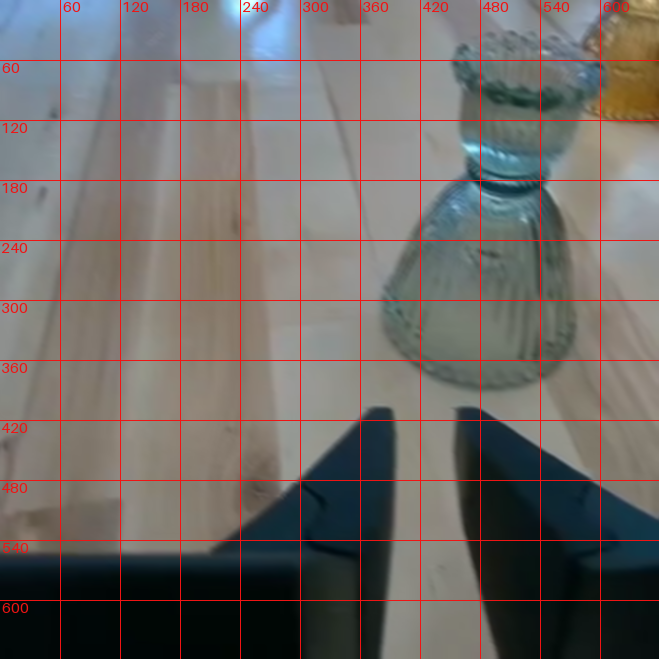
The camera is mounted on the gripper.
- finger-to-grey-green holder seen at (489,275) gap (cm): 9.0
